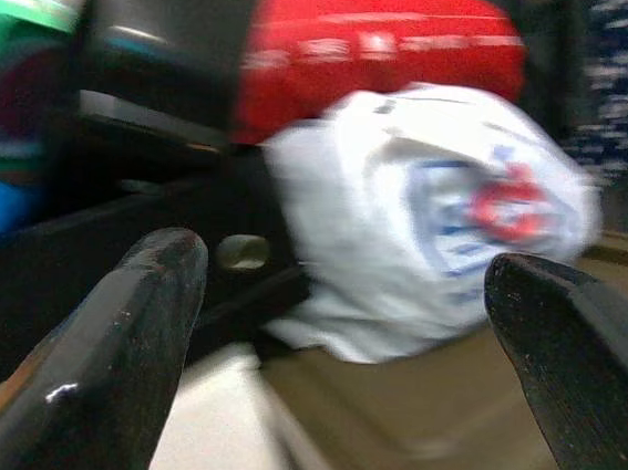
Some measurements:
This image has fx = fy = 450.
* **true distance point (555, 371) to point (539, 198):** 393 mm
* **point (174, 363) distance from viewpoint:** 83 mm
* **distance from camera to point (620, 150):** 1102 mm
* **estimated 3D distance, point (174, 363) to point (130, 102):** 219 mm
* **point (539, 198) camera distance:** 423 mm
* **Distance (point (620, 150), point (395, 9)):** 927 mm
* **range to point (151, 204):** 296 mm
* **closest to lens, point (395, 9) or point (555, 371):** point (555, 371)
